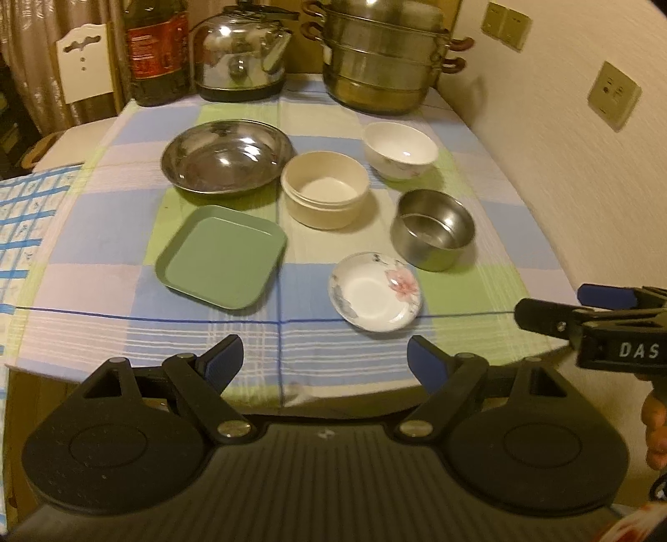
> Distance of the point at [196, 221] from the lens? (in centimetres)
approx. 40.0 centimetres
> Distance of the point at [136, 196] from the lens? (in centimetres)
approx. 42.0 centimetres
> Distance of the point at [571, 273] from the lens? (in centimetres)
approx. 41.4 centimetres
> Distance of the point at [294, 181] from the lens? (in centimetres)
approx. 43.5 centimetres
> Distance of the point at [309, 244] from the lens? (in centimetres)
approx. 40.0 centimetres
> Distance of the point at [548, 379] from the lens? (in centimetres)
approx. 7.2 centimetres
